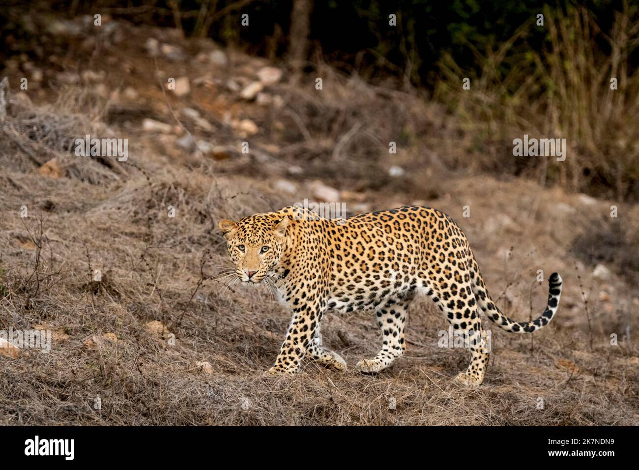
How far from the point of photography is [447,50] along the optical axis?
17.0 m

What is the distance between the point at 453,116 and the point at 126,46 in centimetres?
598

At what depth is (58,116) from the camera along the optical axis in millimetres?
11109

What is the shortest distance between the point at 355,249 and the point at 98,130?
220 inches

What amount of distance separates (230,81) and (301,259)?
9.78 m

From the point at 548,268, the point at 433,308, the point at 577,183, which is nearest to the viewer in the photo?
the point at 433,308

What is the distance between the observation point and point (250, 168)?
12773mm

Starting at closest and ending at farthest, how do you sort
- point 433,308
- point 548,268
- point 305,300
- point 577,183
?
point 305,300 → point 433,308 → point 548,268 → point 577,183

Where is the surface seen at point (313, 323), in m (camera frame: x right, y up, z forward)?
(-0.05, -0.66, 6.64)

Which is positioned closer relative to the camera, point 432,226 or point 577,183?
point 432,226

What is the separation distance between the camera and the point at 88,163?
1069cm

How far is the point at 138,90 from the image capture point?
14.6 m

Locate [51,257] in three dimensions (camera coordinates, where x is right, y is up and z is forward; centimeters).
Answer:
(-229, -20, 757)

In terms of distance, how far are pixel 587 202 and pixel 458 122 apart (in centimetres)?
290

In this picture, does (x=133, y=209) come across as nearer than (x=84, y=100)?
Yes

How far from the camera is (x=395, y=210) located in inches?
288

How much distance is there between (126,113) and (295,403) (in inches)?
338

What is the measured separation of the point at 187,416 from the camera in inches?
227

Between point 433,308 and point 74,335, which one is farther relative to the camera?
point 433,308

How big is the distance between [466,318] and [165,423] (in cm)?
265

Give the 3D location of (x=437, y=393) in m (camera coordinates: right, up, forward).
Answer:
(0.90, -1.21, 6.75)

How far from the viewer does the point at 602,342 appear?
939cm

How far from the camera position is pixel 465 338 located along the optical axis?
7219 millimetres
